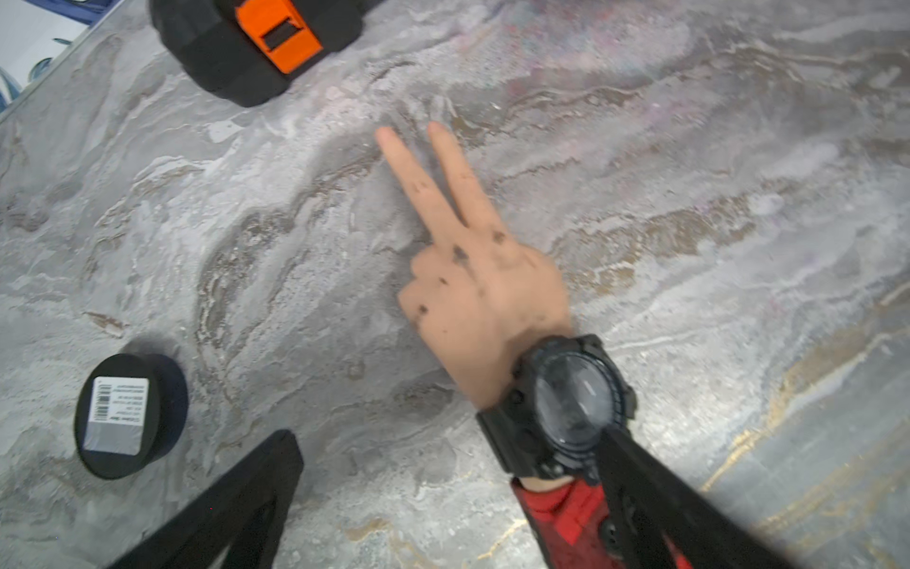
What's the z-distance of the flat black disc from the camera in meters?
About 0.230 meters.
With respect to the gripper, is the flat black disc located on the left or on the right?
Left!
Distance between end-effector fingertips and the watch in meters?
It's 0.062 meters.
